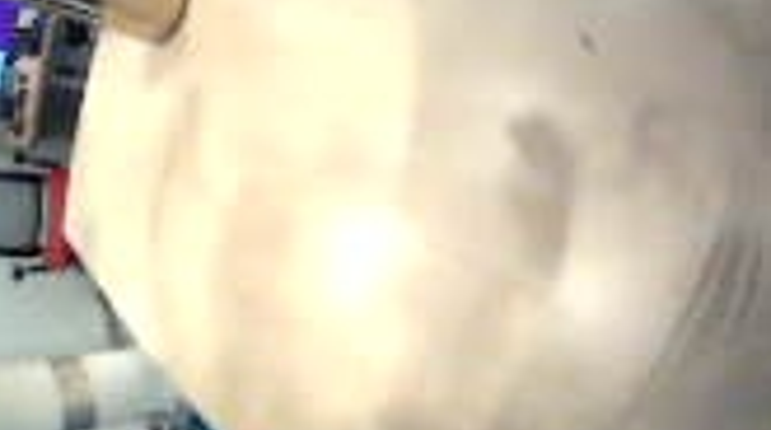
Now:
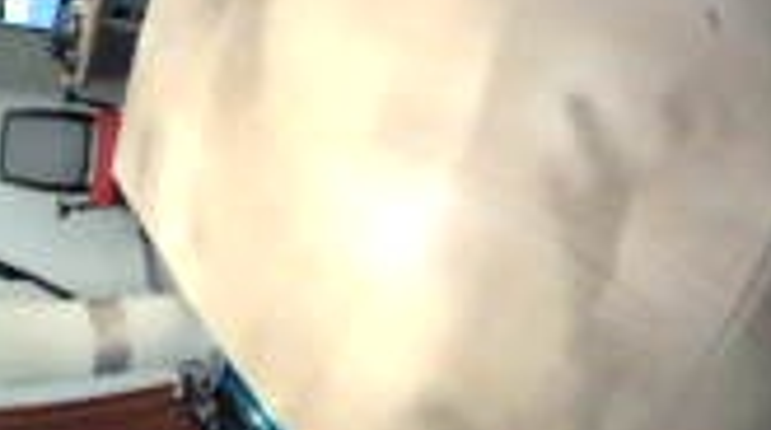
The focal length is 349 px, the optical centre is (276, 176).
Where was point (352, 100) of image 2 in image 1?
[278, 154]
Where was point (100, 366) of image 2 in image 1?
[69, 425]
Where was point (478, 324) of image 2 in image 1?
[408, 344]
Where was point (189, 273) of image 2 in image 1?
[146, 329]
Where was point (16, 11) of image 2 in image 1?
out of view
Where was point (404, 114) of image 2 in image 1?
[322, 164]
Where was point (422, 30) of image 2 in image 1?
[332, 87]
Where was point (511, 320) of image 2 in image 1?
[436, 337]
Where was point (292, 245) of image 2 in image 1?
[237, 291]
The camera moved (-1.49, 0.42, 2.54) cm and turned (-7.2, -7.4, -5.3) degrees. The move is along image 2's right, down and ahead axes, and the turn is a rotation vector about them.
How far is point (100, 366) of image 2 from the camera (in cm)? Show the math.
Same point in image 1: (69, 425)
Lens distortion: too large to triangulate
Depth by eye ≈ 34.3 cm
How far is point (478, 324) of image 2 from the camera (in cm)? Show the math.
Same point in image 1: (408, 344)
Lens distortion: too large to triangulate
Depth by eye ≈ 16.4 cm
